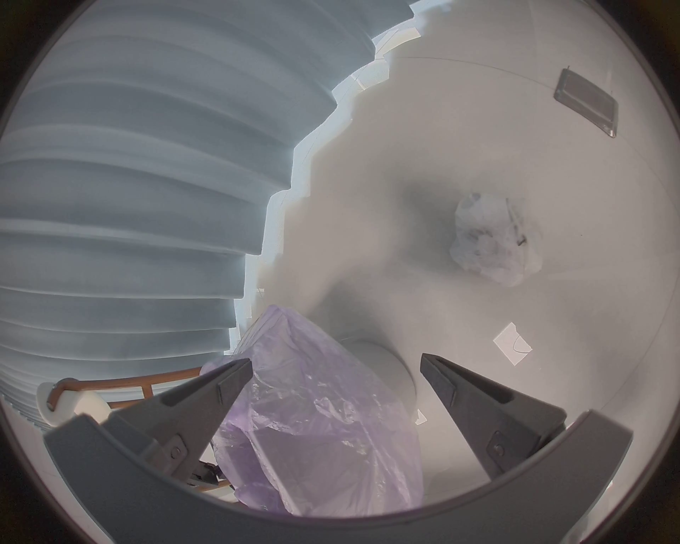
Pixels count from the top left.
Question: Is it more than 20 centimetres from the camera to pixel (336,111)?
Answer: yes

Question: Is it more than 60 centimetres from the camera to pixel (425,193)?
Answer: no

Question: Is it more than 60 centimetres from the camera to pixel (428,335)?
Answer: no

